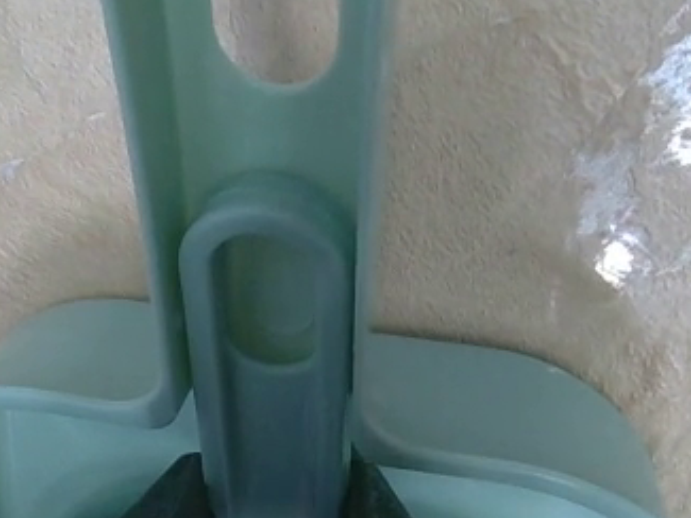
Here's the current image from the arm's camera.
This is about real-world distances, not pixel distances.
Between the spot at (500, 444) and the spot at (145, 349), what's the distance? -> About 5.6 cm.
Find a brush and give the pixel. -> (271, 440)
